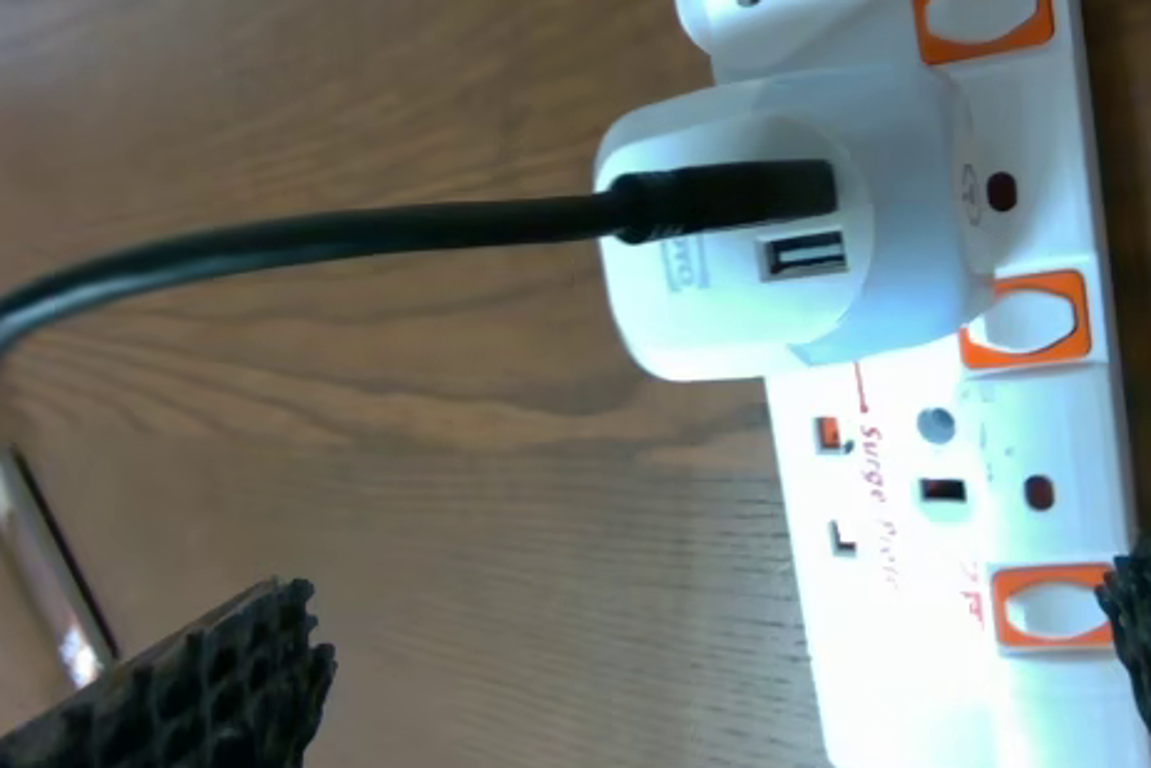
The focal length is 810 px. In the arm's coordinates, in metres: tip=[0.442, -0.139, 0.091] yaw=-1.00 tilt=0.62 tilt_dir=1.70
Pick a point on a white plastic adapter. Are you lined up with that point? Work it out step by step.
White plastic adapter: pixel (766, 259)
Spot straight below the gripper: (895, 452)
Offset right in the image ~ -0.011 m
Offset up in the image ~ 0.039 m
Image right, in the arm's axes = (cos(yaw), sin(yaw)) = (cos(-1.00), sin(-1.00)) = (0.540, -0.841)
Image up, in the arm's axes = (-sin(yaw), cos(yaw)) = (0.841, 0.540)
Move = offset right * image right + offset up * image up = -0.011 * (0.540, -0.841) + 0.039 * (0.841, 0.540) = (0.027, 0.030) m
Goal = tip + move = (0.442, -0.139) + (0.027, 0.030) = (0.469, -0.109) m
Distance to move = sqrt(0.027**2 + 0.030**2) = 0.040 m
Lined up (within 0.02 m)? 0.040 >= 0.02, so no
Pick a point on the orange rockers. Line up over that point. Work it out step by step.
Orange rockers: pixel (983, 11)
Spot straight below the gripper: (895, 452)
Offset right in the image ~ 0.012 m
Offset up in the image ~ 0.080 m
Image right, in the arm's axes = (cos(yaw), sin(yaw)) = (cos(-1.00), sin(-1.00)) = (0.540, -0.841)
Image up, in the arm's axes = (-sin(yaw), cos(yaw)) = (0.841, 0.540)
Move = offset right * image right + offset up * image up = 0.012 * (0.540, -0.841) + 0.080 * (0.841, 0.540) = (0.074, 0.033) m
Goal = tip + move = (0.442, -0.139) + (0.074, 0.033) = (0.516, -0.106) m
Distance to move = sqrt(0.074**2 + 0.033**2) = 0.081 m
Lined up before the move (within 0.02 m)? 0.081 >= 0.02, so no
